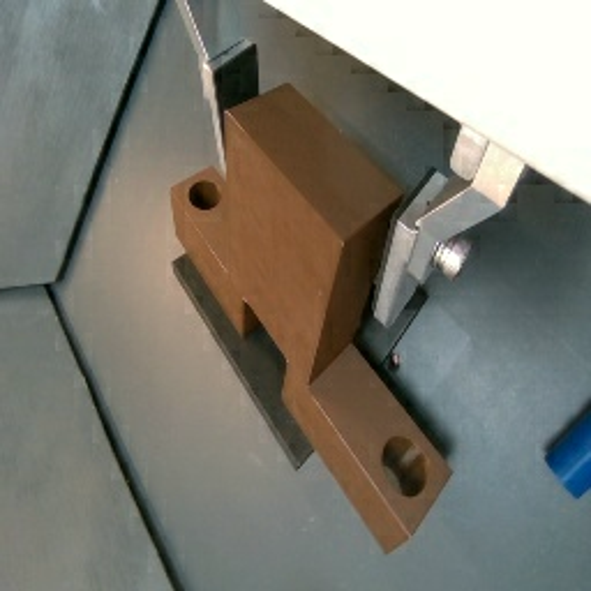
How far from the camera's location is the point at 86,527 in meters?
0.271

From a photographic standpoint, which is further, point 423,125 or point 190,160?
point 190,160

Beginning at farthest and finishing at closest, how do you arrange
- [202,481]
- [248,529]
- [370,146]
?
[202,481] > [248,529] > [370,146]

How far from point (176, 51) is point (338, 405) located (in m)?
0.240

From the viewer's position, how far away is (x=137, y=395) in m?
0.294

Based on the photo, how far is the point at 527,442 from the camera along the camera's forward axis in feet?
0.522

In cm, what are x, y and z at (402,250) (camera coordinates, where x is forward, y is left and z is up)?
(10.9, -3.5, 1.0)

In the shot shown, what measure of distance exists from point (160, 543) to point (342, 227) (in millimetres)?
259

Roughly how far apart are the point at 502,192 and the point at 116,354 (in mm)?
305

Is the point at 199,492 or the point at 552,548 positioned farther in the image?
the point at 199,492

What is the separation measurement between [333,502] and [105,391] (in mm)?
219

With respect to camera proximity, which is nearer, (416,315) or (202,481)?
(416,315)

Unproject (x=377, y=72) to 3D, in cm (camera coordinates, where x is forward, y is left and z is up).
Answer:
(19.8, -4.9, 9.2)

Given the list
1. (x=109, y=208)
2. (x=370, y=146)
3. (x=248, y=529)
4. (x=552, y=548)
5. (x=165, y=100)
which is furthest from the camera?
(x=109, y=208)

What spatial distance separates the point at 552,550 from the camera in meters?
0.154

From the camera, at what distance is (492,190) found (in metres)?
0.085

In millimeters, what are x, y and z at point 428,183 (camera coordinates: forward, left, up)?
(107, -42, 25)

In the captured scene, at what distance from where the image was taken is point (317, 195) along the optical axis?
0.114 m

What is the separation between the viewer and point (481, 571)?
167mm

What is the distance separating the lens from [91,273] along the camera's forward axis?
33.0cm

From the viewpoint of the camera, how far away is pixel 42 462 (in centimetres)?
28.9

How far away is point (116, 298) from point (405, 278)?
26.8 centimetres

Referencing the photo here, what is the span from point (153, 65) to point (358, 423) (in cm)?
26.6
